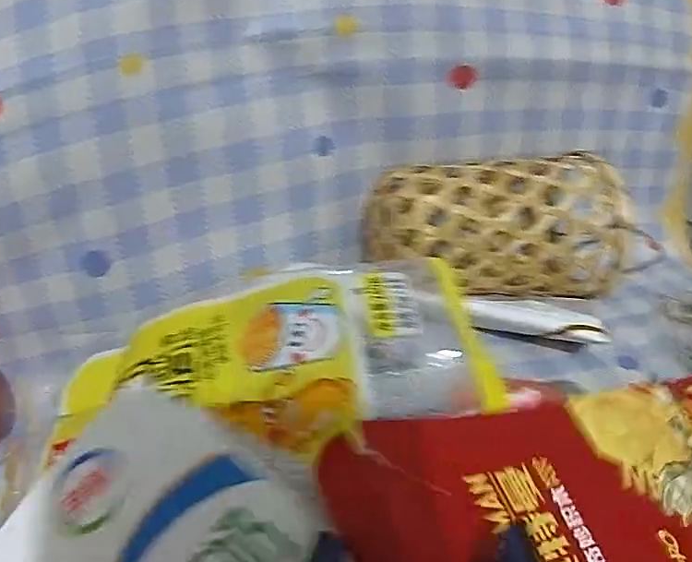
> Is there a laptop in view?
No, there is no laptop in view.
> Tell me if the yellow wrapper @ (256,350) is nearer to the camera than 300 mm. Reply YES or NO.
YES
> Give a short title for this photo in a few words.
Packages on a checked tablecloth
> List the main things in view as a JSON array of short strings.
["checked cloth with colored dots", "woven cylindrical basket", "yellow and clear package", "red package", "white package with a blue stripe", "thin white object"]
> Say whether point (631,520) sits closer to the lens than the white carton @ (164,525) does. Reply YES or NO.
NO
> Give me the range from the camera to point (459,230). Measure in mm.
By my estimate, point (459,230) is 287 mm from the camera.
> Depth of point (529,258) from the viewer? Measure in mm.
Seen from the camera, point (529,258) lies at a depth of 293 mm.
